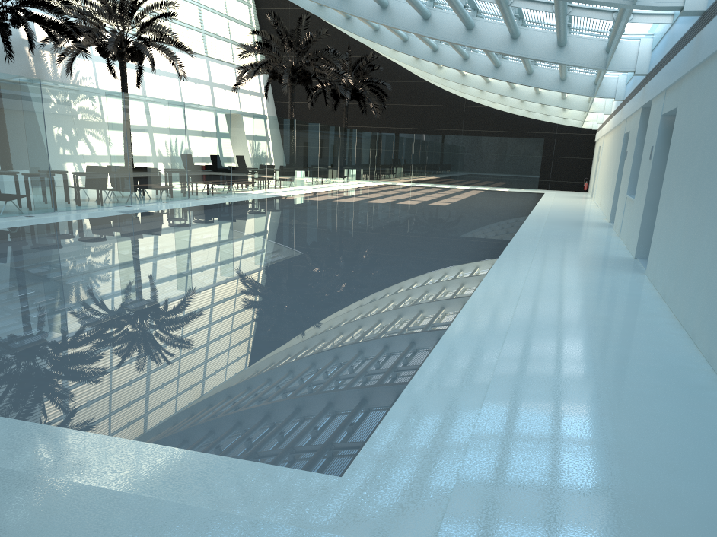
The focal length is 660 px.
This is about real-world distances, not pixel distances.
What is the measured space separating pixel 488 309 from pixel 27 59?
21.5 m

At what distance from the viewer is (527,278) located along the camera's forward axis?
907cm

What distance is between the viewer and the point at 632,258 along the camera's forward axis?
458 inches

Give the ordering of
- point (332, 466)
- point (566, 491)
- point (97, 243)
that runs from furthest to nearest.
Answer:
point (97, 243) → point (332, 466) → point (566, 491)

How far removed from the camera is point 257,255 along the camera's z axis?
10.4 metres

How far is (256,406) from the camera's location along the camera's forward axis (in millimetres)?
4100

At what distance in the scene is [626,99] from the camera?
1961 centimetres

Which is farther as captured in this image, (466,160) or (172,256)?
(466,160)

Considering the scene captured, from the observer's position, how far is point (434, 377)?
481cm

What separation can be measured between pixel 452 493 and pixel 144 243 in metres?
9.13

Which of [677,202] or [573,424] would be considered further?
[677,202]

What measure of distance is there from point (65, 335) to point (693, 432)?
4772 millimetres

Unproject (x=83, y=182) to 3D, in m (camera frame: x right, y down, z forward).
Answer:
(-6.31, -1.92, 15.82)

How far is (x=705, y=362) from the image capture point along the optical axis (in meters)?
5.40

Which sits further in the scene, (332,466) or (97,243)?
(97,243)

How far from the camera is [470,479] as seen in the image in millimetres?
3132

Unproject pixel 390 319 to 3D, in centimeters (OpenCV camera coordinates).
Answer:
(32, 50, 658)

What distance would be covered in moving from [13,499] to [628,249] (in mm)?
12085

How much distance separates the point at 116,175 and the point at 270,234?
6.00 metres

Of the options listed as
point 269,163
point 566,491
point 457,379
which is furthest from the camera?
point 269,163

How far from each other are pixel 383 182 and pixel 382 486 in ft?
121

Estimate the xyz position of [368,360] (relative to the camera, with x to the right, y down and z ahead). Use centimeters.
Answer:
(8, 71, 520)

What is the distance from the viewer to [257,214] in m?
17.2
